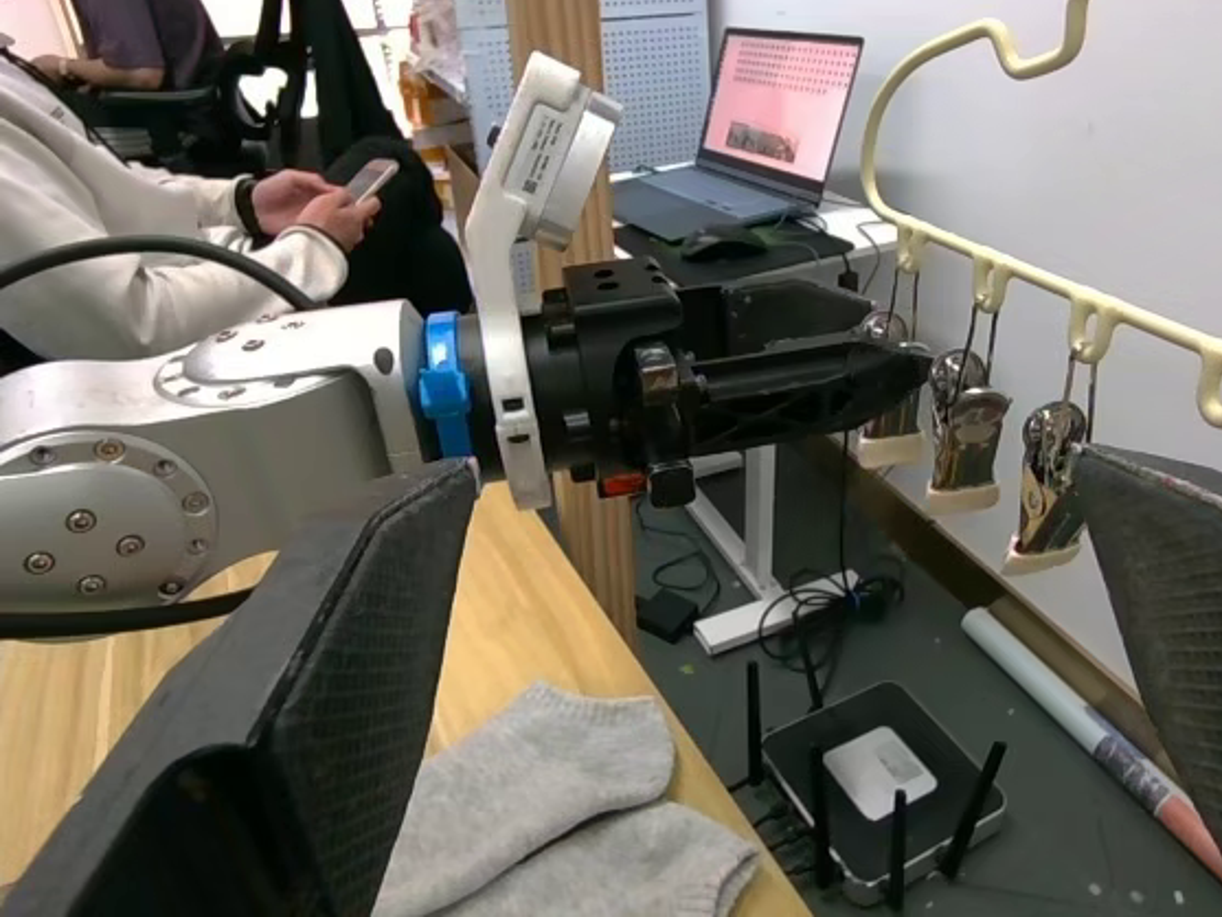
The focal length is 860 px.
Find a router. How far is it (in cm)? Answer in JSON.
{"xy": [876, 775], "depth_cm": 101.4}
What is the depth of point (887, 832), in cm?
95.7
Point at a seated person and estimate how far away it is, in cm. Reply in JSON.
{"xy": [132, 194], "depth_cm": 81.3}
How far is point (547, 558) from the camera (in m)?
0.541
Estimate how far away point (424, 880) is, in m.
0.339
